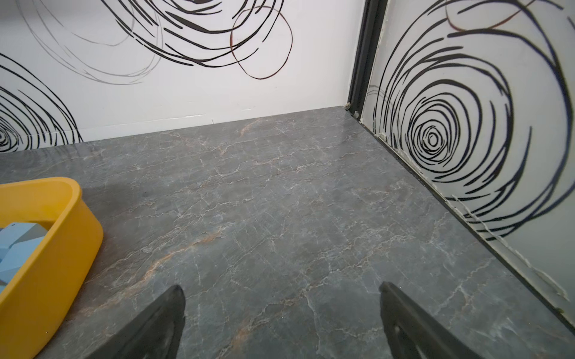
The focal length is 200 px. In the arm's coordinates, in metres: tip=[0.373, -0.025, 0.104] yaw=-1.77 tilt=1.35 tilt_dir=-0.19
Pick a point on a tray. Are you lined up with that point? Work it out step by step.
Tray: at (62, 248)
Where the gripper would land if lowered straight down: (287, 351)
Error right in the image ≈ -0.188 m
Error up in the image ≈ 0.054 m
Image right, in the arm's axes = (cos(yaw), sin(yaw)) = (cos(-1.77), sin(-1.77)) = (-0.198, -0.980)
Image up, in the arm's axes = (-sin(yaw), cos(yaw)) = (0.980, -0.198)
Move = error right × image right + error up × image up = -0.188 × (-0.198, -0.980) + 0.054 × (0.980, -0.198) = (0.090, 0.174) m
Target = tip + move = (0.373, -0.025) + (0.090, 0.174) = (0.463, 0.149) m
Distance to move = √(0.090² + 0.174²) = 0.196 m
Lined up (within 0.02 m)? 0.196 ≥ 0.02, so no
